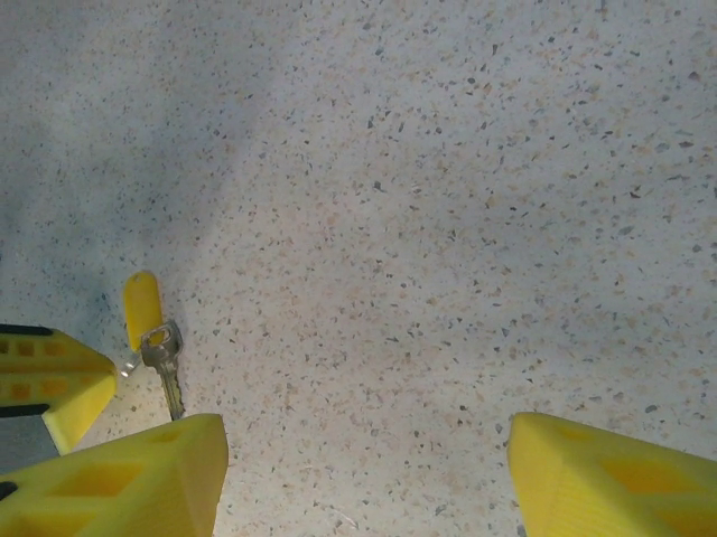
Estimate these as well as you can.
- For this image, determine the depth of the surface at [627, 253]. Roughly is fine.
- ~15 centimetres.
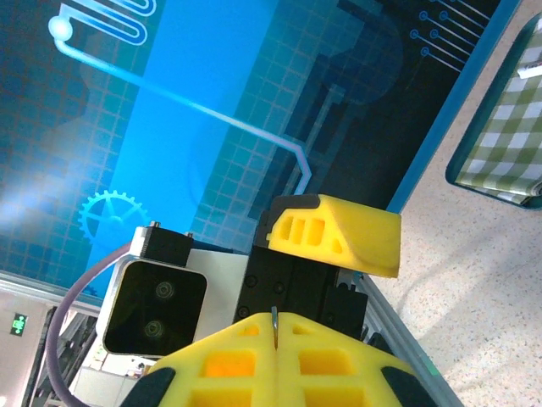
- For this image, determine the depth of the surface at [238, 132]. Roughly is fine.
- ~70 centimetres.
